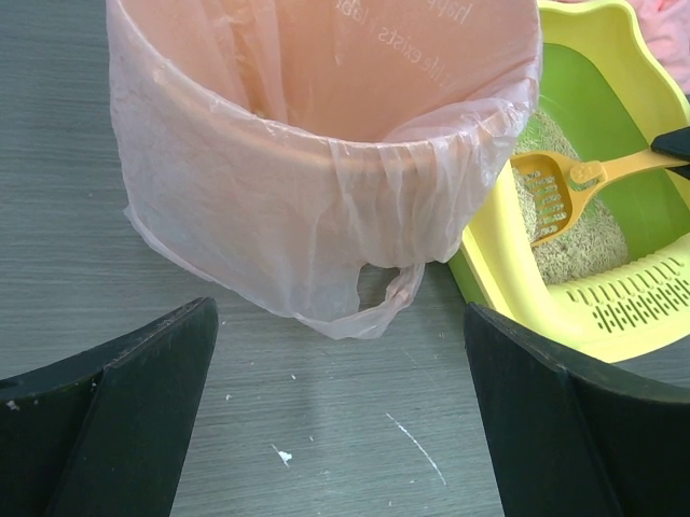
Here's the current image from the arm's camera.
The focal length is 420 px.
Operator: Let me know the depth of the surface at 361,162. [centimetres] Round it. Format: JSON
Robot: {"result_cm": 19}
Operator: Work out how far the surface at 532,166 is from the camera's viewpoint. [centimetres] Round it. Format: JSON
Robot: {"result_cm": 45}
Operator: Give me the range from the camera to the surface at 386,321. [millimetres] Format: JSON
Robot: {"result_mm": 374}
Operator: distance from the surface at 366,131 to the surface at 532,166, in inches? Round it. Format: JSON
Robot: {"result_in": 8}
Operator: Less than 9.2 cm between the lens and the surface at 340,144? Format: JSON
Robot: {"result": false}
